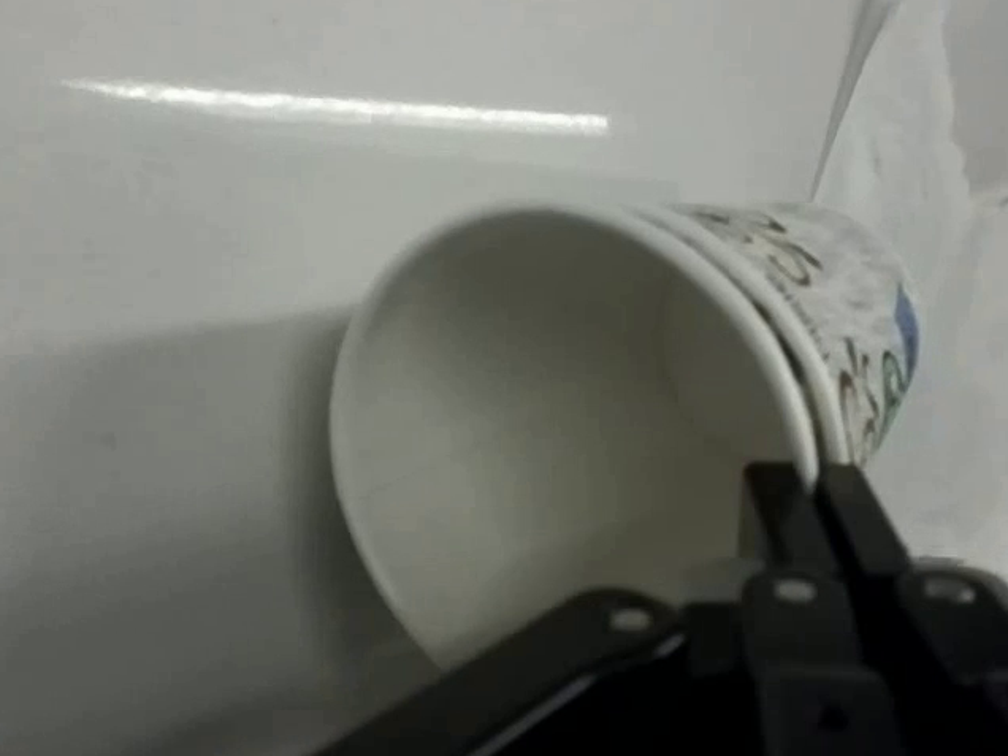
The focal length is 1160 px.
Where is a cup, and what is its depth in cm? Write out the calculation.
Pixel: (601, 352)
Endpoints: (334, 477), (914, 307)
Apparent span = sqrt((914 - 334)^2 + (477 - 307)^2) = 604 px
Real span ≈ 11.9 cm
Distance from the camera = focal length * real span / apparent span = 1160 * 11.9 / 604 = 22.9 cm
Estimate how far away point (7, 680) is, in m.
0.190
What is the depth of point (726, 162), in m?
0.297
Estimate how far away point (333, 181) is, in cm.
21.1
